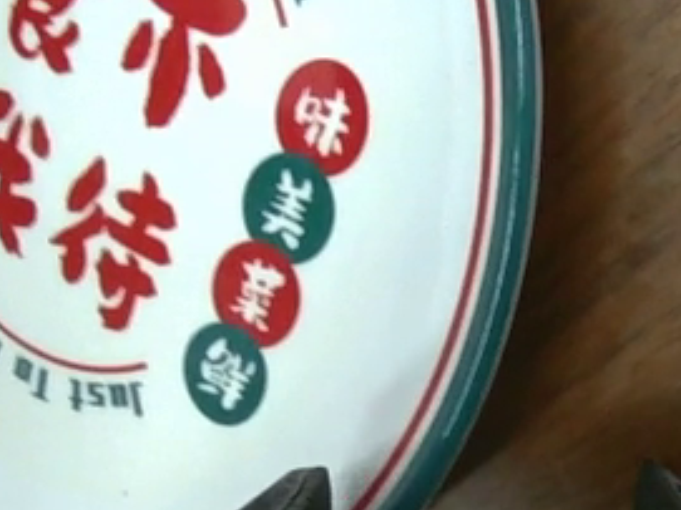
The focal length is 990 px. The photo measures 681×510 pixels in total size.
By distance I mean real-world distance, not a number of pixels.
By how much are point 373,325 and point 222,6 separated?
0.194 feet

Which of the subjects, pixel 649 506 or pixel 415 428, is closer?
pixel 649 506

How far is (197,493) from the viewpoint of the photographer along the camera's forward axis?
18.4cm

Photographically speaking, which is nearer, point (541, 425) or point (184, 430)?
point (541, 425)

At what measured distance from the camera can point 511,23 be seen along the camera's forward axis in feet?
0.431

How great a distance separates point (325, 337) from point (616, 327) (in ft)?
0.159

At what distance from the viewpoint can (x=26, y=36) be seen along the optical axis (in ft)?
0.648

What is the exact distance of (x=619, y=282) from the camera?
148mm

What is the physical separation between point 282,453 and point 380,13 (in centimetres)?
7.5

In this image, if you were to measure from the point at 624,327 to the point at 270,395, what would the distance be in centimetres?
6.3

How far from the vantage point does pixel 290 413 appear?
0.171 m

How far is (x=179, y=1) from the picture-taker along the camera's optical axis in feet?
0.586

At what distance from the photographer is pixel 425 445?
0.143 m

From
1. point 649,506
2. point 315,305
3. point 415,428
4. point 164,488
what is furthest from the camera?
point 164,488

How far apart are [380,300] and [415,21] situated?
0.043 meters

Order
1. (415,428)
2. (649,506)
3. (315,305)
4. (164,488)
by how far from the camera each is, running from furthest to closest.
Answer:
1. (164,488)
2. (315,305)
3. (415,428)
4. (649,506)

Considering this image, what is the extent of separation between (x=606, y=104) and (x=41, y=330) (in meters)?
0.118

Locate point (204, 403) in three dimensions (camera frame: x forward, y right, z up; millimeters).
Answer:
(183, -24, -27)

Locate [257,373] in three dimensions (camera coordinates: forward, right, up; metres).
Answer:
(0.176, -0.014, -0.021)

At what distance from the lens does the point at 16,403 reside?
207mm

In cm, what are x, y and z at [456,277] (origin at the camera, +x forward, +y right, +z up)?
(14.7, 1.7, -0.3)

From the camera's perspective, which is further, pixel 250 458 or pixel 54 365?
pixel 54 365

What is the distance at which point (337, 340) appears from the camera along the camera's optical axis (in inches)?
6.49
